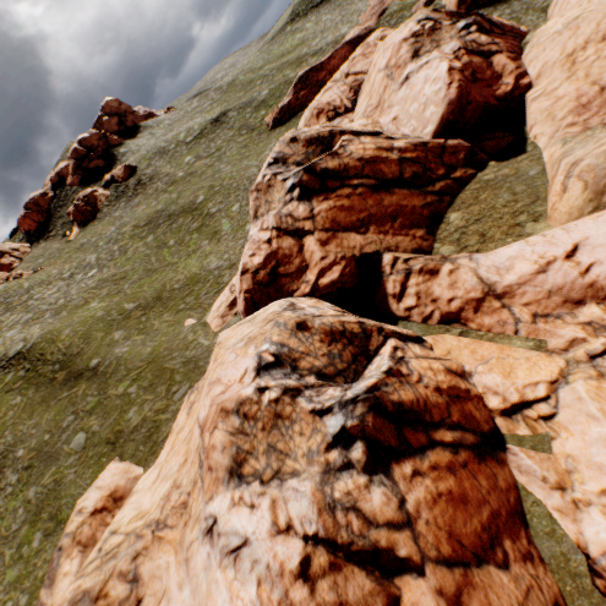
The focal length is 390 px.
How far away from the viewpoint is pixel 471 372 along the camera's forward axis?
16091mm

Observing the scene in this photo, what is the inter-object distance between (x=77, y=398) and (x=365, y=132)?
27262mm

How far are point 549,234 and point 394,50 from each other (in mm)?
21925

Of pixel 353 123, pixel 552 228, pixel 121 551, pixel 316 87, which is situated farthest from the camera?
pixel 316 87

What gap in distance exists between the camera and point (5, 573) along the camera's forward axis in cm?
2041

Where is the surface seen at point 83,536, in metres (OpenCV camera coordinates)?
(-10.05, 10.68, 17.51)

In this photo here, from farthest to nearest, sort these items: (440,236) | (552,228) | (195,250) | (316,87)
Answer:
1. (316,87)
2. (195,250)
3. (440,236)
4. (552,228)

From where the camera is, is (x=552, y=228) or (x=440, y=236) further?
(x=440, y=236)

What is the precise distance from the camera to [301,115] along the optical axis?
45772 mm

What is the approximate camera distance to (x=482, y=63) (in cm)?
2653

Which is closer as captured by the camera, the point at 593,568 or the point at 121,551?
the point at 593,568

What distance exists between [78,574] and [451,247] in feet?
76.0

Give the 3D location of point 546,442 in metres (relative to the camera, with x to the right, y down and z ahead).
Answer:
(8.16, 4.69, 13.72)

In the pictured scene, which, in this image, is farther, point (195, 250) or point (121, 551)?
point (195, 250)

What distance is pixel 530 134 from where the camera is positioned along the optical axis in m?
23.9

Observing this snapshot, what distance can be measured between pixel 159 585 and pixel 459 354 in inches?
568

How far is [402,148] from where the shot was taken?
2441 cm

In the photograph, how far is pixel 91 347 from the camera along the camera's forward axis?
31059 mm

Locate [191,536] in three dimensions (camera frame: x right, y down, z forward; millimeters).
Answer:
(-3864, 8037, 13380)

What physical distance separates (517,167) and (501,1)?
84.4 feet

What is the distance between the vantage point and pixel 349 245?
2130 cm

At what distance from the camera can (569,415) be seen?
13.6 metres

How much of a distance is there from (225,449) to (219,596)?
12.8 ft
